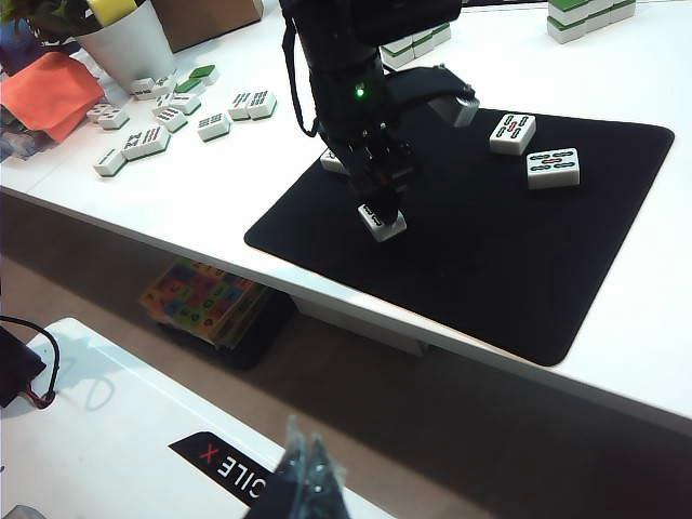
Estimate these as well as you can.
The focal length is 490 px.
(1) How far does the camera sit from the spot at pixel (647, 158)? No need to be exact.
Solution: 46 cm
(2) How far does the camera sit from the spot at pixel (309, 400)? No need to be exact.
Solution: 127 cm
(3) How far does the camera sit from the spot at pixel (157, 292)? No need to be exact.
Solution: 147 cm
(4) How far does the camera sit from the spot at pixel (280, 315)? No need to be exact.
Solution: 146 cm
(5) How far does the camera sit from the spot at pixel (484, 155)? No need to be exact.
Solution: 53 cm
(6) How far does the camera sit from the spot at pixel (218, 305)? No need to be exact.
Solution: 135 cm
